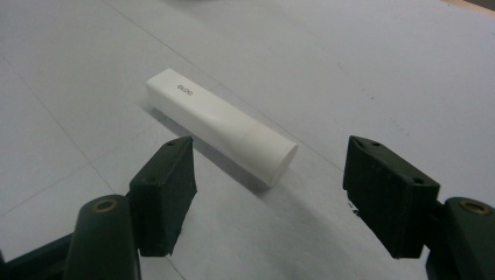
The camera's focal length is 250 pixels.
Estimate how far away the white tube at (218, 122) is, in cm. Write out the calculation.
Real size ≈ 2.3 cm
Endpoints: (205, 142), (230, 105)
Size in pixels = sqrt((230 - 205)^2 + (142 - 105)^2) = 45 px
Depth = focal length * real size / size in pixels = 250 * 2.3 / 45 = 12.8 cm
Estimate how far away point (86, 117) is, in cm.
14.8
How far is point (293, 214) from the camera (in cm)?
12.4
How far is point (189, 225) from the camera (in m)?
0.116
